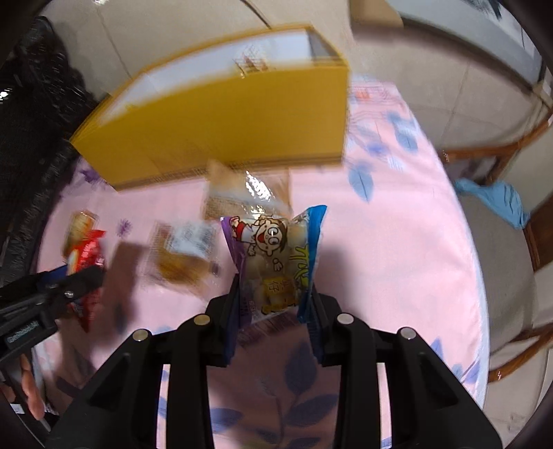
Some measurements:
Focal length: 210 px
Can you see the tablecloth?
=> yes
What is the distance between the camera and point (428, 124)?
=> about 42.1 cm
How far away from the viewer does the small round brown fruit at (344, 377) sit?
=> small round brown fruit not visible
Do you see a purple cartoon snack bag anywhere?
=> yes
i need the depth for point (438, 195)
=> about 17.9 cm
